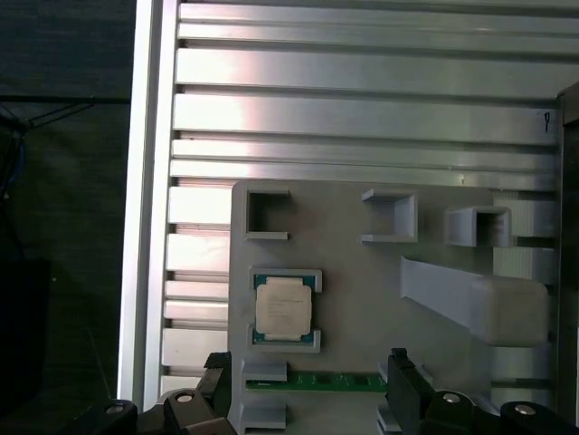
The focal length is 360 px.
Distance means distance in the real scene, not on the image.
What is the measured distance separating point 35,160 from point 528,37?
136.0 centimetres

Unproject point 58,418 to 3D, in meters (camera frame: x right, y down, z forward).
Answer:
(-0.744, 0.638, 1.152)

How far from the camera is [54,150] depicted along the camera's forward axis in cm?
117.9

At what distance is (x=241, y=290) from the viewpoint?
0.296m

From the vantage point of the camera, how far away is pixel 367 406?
296mm

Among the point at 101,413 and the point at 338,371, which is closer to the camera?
the point at 101,413

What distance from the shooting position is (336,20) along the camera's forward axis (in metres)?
0.310

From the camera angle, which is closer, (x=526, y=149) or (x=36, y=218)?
(x=526, y=149)

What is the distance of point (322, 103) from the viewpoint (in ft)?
1.011

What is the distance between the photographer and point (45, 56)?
3.894 feet

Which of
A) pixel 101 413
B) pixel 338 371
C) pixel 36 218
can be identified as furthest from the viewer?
pixel 36 218

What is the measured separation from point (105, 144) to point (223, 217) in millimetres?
1061

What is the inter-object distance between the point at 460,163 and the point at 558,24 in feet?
0.489

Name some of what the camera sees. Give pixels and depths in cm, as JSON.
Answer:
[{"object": "green memory stick", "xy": [312, 383], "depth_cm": 27.6}, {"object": "cpu", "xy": [285, 309], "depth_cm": 28.0}]

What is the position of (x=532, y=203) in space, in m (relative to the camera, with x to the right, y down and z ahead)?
(0.210, -0.015, 0.305)

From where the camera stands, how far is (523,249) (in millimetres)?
304

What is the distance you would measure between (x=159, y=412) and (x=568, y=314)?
1.040ft

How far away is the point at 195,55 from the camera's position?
308 mm
